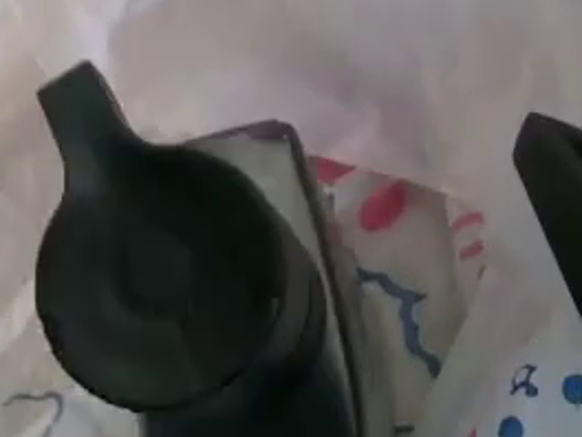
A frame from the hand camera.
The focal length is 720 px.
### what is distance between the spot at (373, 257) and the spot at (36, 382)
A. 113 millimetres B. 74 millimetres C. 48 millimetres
A

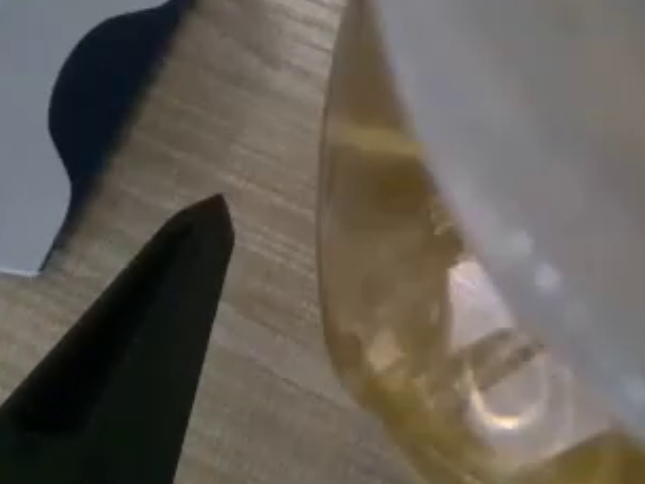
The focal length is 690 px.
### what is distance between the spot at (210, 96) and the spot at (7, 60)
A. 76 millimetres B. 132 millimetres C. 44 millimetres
C

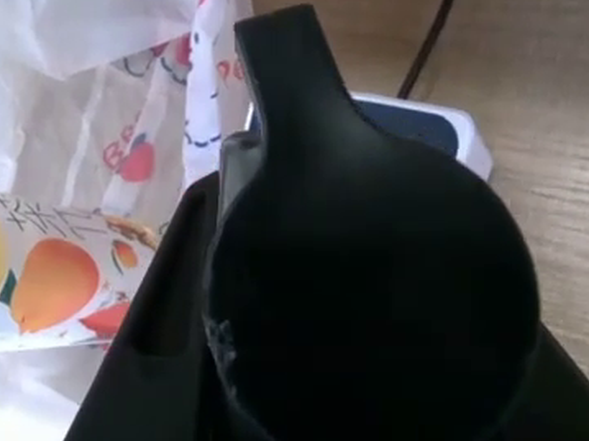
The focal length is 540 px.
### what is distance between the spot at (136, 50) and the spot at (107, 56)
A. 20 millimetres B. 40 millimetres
A

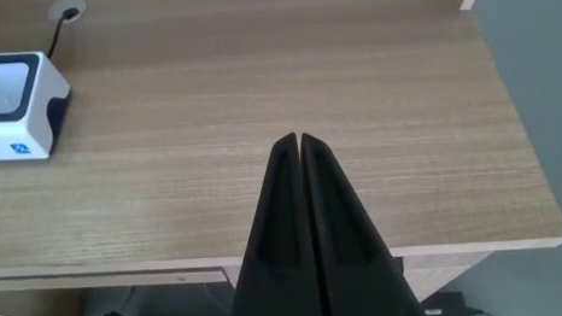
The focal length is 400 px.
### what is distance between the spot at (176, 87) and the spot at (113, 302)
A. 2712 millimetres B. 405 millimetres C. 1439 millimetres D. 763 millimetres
D

